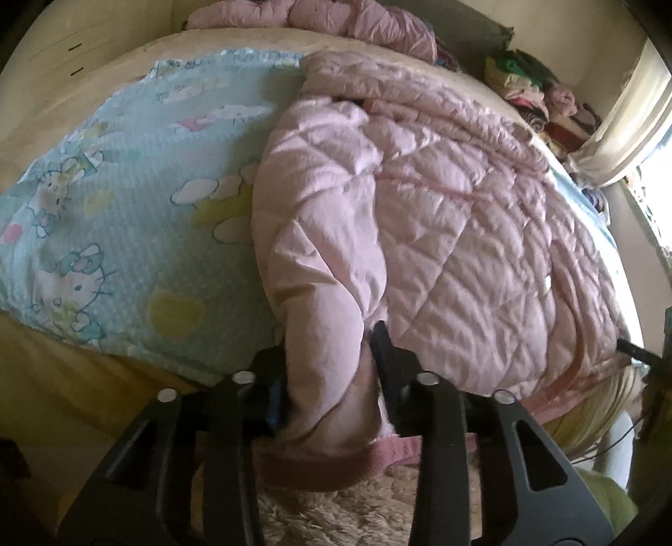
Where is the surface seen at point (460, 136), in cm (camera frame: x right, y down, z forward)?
(17.5, -18.5, 29.9)

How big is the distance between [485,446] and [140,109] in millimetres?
469

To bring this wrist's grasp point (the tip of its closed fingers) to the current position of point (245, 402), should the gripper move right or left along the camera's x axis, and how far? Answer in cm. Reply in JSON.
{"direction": "left", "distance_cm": 2.7}

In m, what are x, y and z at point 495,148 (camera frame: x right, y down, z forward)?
(0.241, -0.181, 0.306)

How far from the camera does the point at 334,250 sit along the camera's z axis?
0.118 m

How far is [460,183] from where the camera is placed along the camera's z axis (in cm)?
21.1

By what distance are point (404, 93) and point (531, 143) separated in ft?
0.932

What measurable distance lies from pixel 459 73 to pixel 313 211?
5.634 feet

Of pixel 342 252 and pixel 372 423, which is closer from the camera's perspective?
pixel 372 423

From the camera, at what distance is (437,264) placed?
0.150 metres

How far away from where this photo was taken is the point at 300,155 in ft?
0.544

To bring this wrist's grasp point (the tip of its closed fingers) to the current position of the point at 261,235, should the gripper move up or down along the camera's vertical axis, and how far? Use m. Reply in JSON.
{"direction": "up", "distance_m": 0.052}

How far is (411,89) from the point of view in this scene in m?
0.256

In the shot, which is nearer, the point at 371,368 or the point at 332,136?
the point at 371,368

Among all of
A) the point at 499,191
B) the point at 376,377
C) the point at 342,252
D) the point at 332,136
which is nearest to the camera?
the point at 376,377

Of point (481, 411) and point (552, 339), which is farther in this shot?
point (552, 339)

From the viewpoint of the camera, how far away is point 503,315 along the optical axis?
143 millimetres

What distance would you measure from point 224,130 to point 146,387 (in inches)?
9.69

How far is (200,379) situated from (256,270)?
0.071 m

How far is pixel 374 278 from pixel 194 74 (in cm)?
49.2

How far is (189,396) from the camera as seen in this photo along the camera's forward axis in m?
0.067

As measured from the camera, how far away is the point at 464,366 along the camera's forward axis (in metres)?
0.121

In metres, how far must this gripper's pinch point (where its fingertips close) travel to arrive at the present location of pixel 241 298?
0.056

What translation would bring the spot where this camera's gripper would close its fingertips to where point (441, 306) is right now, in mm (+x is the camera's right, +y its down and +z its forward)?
(60, -13, 6)

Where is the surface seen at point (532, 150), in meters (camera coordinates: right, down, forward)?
(0.335, -0.200, 0.312)

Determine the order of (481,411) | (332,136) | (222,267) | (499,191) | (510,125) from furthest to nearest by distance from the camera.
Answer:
1. (510,125)
2. (499,191)
3. (332,136)
4. (222,267)
5. (481,411)

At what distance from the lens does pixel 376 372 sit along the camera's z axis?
0.299 feet
